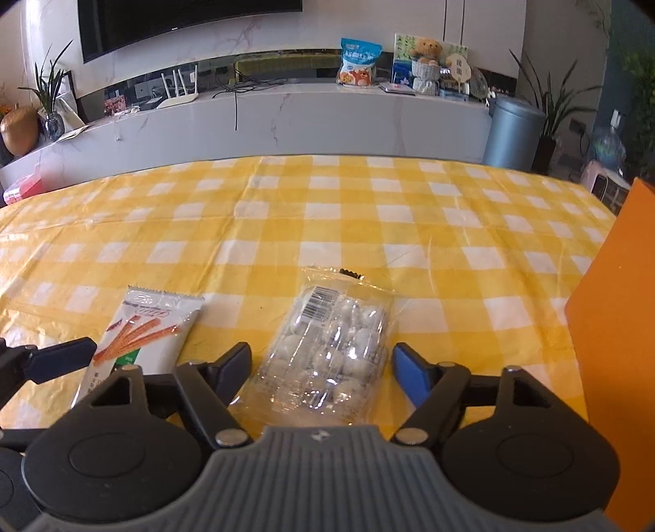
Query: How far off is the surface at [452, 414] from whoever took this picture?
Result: The depth is 68 millimetres.
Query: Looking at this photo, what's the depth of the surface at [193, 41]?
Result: Roughly 1063 millimetres.
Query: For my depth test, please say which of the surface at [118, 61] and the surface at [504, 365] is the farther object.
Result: The surface at [118, 61] is farther.
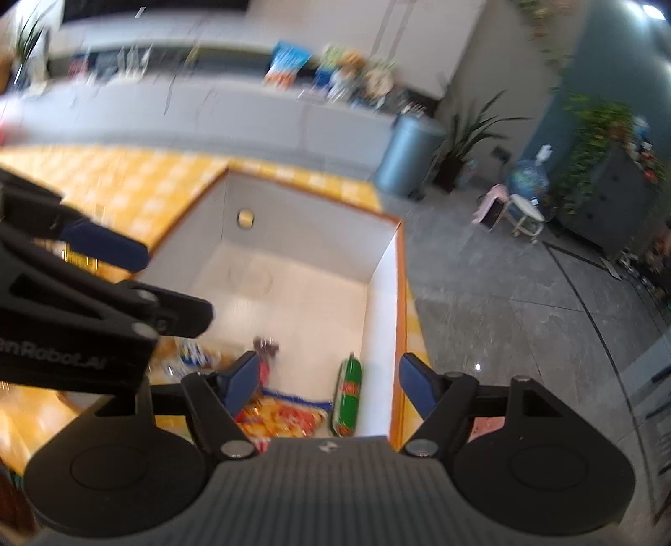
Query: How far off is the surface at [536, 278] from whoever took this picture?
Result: The depth is 1428 millimetres.
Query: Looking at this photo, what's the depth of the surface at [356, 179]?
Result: Roughly 1506 millimetres.
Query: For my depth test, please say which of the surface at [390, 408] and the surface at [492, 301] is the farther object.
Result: The surface at [492, 301] is farther.
